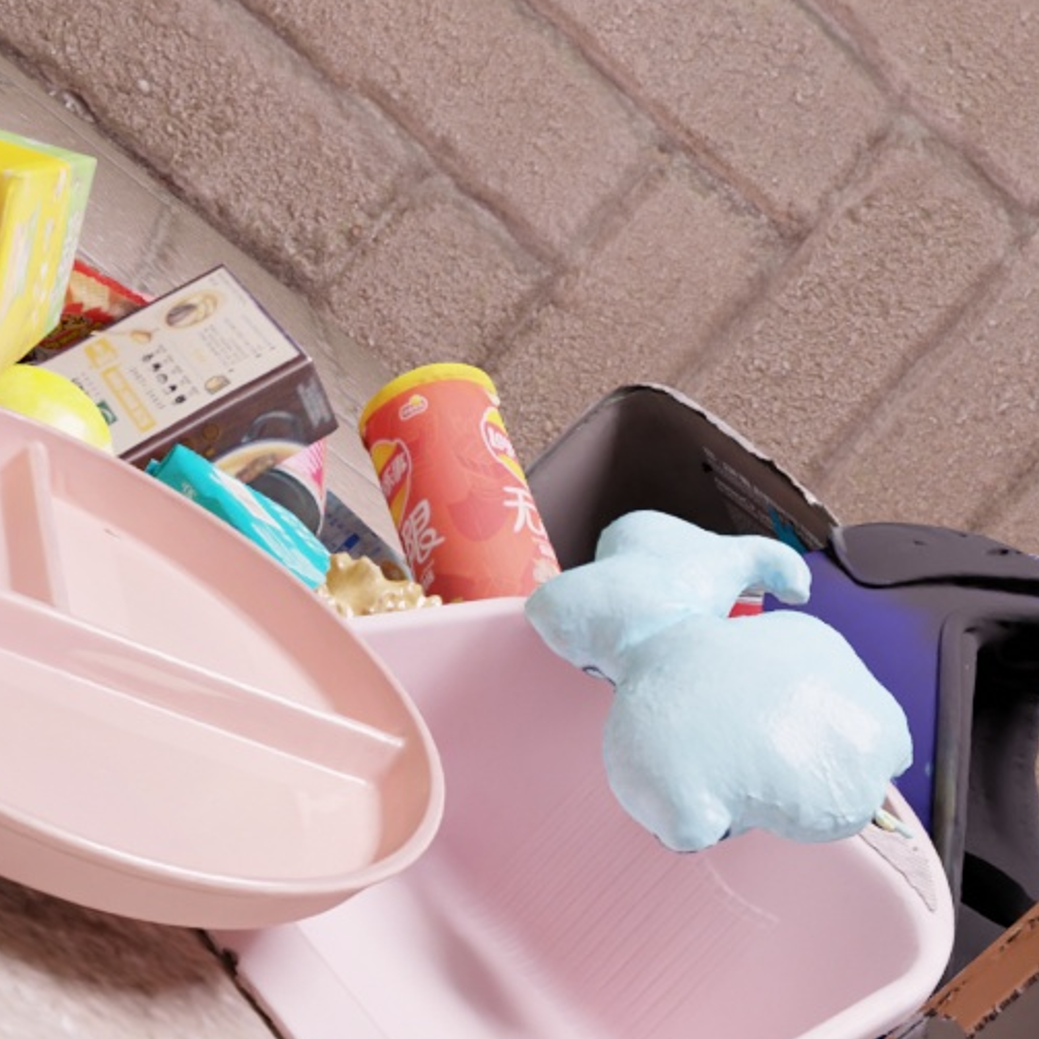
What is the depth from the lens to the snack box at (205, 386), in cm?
84.9
